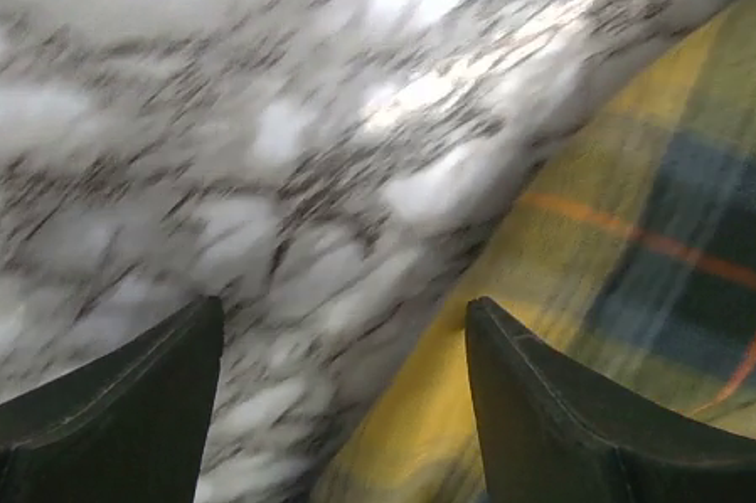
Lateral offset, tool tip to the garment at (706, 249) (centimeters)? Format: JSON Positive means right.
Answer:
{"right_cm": 8.2}
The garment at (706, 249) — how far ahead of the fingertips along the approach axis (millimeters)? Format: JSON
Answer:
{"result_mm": 9}
